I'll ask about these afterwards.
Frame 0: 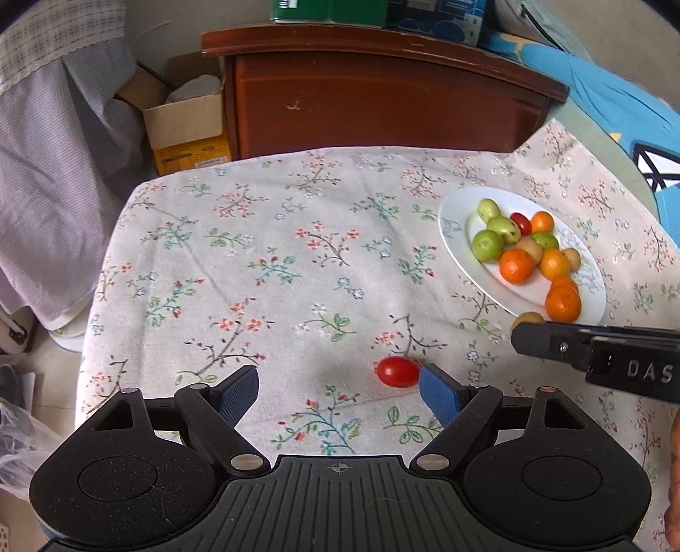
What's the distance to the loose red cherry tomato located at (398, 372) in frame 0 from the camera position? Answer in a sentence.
The distance from the camera to the loose red cherry tomato located at (398, 372) in frame 0 is 18.4 centimeters.

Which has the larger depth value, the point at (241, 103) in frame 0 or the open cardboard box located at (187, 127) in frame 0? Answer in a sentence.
Out of the point at (241, 103) in frame 0 and the open cardboard box located at (187, 127) in frame 0, the one further from the camera is the open cardboard box located at (187, 127) in frame 0.

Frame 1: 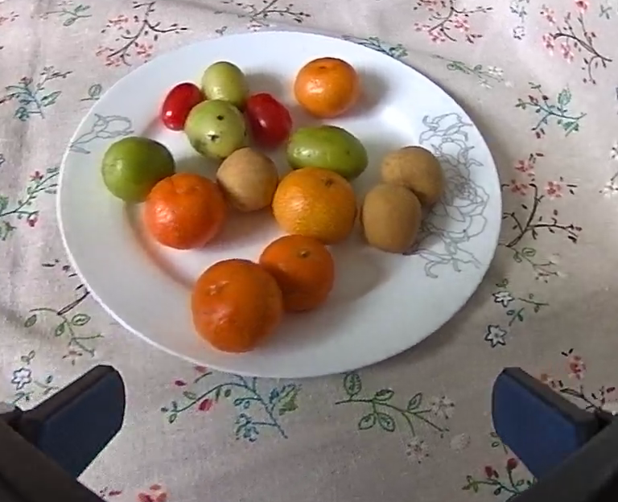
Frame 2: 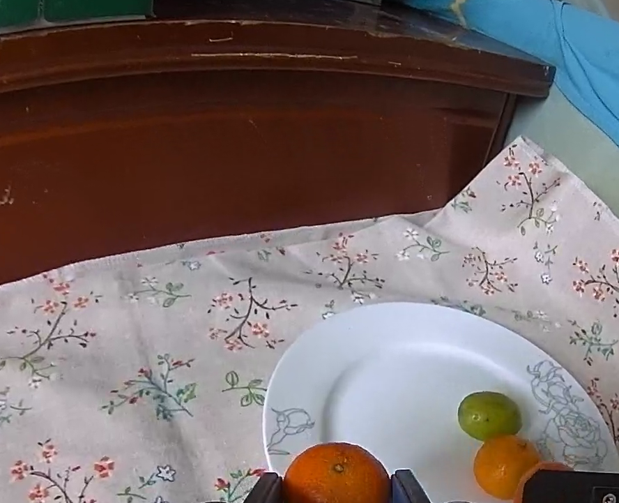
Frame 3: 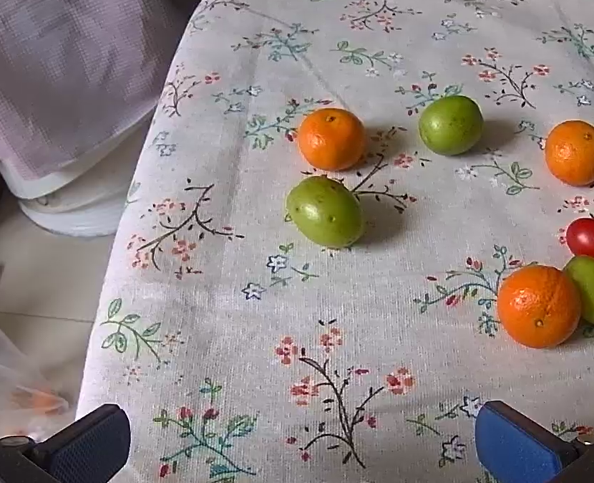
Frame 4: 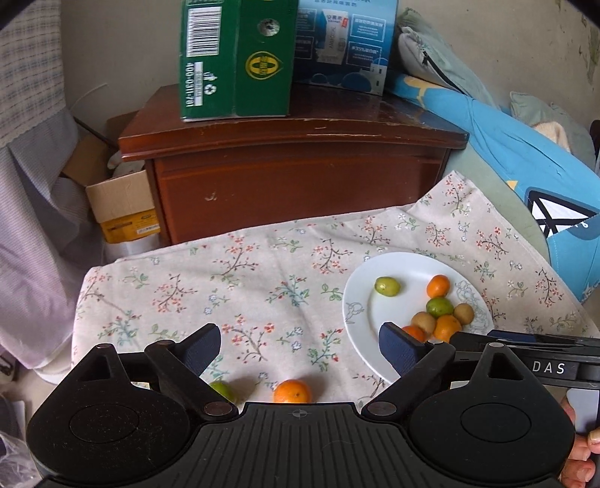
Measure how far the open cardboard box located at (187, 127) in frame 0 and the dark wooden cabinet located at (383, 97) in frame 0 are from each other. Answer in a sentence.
distance from the open cardboard box located at (187, 127) in frame 0 to the dark wooden cabinet located at (383, 97) in frame 0 is roughly 28.9 centimeters

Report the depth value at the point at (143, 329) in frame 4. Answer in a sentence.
The photo places the point at (143, 329) in frame 4 at a depth of 26.5 centimeters.

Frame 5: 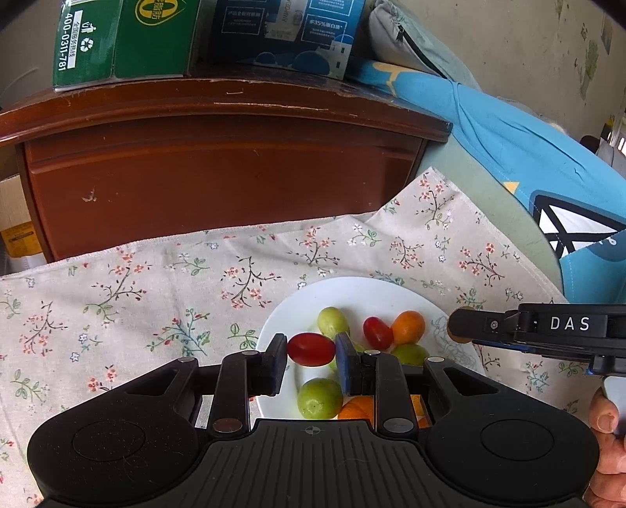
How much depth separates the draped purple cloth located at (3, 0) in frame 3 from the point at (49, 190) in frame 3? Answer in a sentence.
With the draped purple cloth located at (3, 0) in frame 3 set to zero depth, the point at (49, 190) in frame 3 sits at 20.8 centimeters.

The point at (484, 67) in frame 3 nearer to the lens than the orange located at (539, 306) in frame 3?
Nope.

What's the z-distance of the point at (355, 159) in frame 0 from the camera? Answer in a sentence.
The point at (355, 159) in frame 0 appears at a camera distance of 35.0 centimeters.

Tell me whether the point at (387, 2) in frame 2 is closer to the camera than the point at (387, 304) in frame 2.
Nope.

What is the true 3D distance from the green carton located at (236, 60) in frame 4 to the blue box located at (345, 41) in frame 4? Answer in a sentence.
In the real scene, the green carton located at (236, 60) in frame 4 and the blue box located at (345, 41) in frame 4 are separated by 33.0 centimeters, point to point.

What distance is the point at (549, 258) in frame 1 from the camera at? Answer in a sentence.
Looking through the camera, the point at (549, 258) in frame 1 is about 26.7 centimeters away.

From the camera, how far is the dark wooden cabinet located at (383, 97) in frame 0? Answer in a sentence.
The dark wooden cabinet located at (383, 97) in frame 0 appears at a camera distance of 31.8 centimeters.

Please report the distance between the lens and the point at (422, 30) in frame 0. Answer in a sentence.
The camera is separated from the point at (422, 30) in frame 0 by 41.5 centimeters.

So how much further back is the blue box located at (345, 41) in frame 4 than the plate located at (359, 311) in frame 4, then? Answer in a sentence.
Behind the plate located at (359, 311) in frame 4, at a greater camera distance, sits the blue box located at (345, 41) in frame 4, by 11.1 centimeters.

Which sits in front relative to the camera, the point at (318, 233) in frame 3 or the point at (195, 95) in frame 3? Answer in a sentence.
Weighing the point at (318, 233) in frame 3 against the point at (195, 95) in frame 3 for camera distance, the nearer is the point at (318, 233) in frame 3.

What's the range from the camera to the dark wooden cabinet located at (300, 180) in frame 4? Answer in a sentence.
From where the picture was taken, the dark wooden cabinet located at (300, 180) in frame 4 is about 35.4 centimeters away.

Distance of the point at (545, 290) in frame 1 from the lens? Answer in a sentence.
The point at (545, 290) in frame 1 lies at roughly 25.0 centimeters from the camera.

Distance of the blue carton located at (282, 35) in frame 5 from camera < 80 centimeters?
Yep.

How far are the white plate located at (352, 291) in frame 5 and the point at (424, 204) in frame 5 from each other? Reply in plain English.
Straight-line distance, the white plate located at (352, 291) in frame 5 to the point at (424, 204) in frame 5: 15.2 centimeters.

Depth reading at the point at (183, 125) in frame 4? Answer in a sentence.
Looking through the camera, the point at (183, 125) in frame 4 is about 24.5 centimeters away.

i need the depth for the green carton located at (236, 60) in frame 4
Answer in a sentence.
Seen from the camera, the green carton located at (236, 60) in frame 4 lies at a depth of 21.5 centimeters.

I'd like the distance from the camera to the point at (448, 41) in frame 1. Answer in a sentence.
From the lens, the point at (448, 41) in frame 1 is about 35.7 centimeters away.

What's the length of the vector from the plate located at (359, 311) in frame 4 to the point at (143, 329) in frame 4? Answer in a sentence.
The vector from the plate located at (359, 311) in frame 4 to the point at (143, 329) in frame 4 has a length of 23.9 centimeters.

